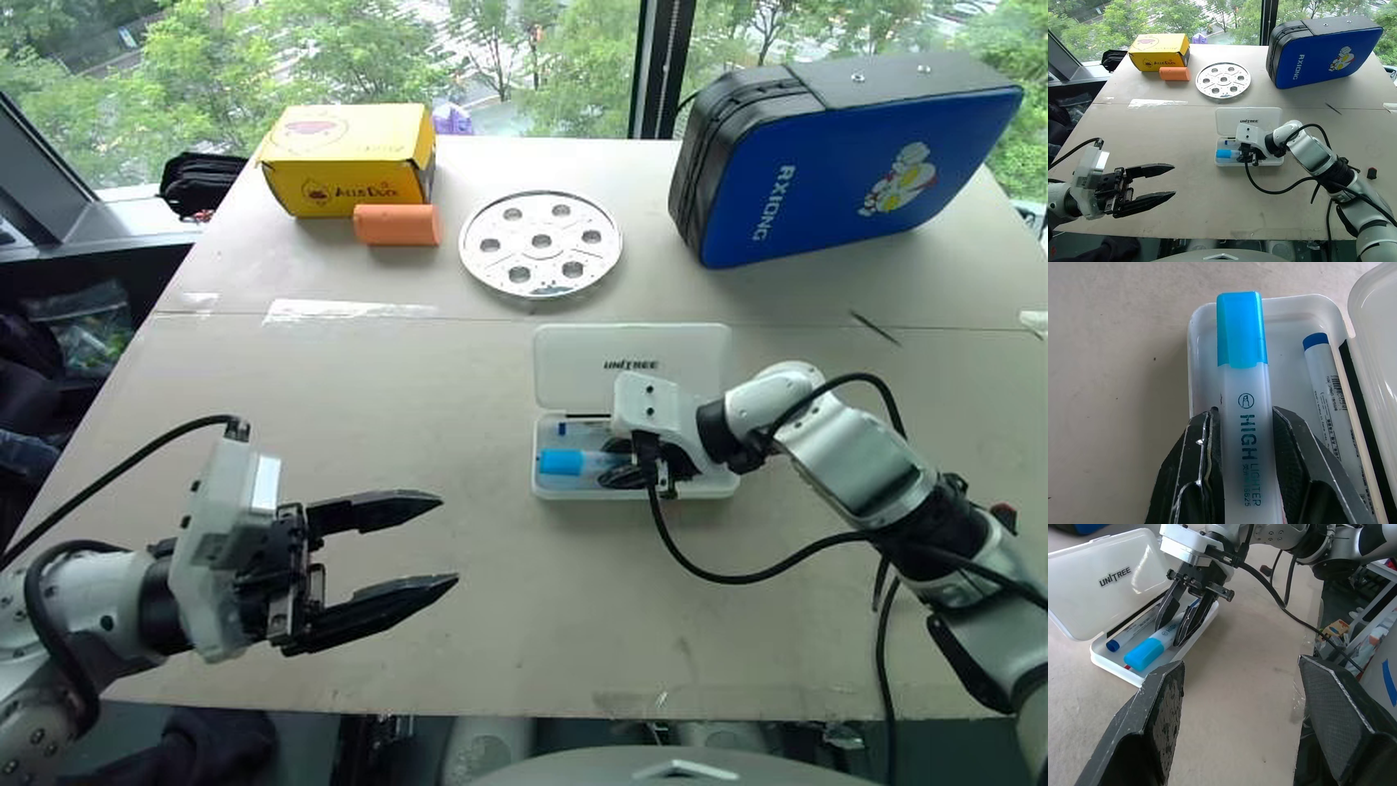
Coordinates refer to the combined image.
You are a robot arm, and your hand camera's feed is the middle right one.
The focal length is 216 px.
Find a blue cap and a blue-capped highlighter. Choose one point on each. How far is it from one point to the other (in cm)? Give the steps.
Blue cap: at (1315, 340), depth: about 11.9 cm
Blue-capped highlighter: at (1239, 344), depth: about 9.3 cm
Difference in the image plane: about 4.5 cm
Depth difference = 11.9 - 9.3 = 2.6 cm
Distance = sqrt(difference in the image plane^2 + depth difference^2) = sqrt(4.5^2 + 2.6^2) = 5.2 cm
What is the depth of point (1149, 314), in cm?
14.5
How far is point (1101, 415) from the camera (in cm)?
12.3
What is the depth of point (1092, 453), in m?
0.117
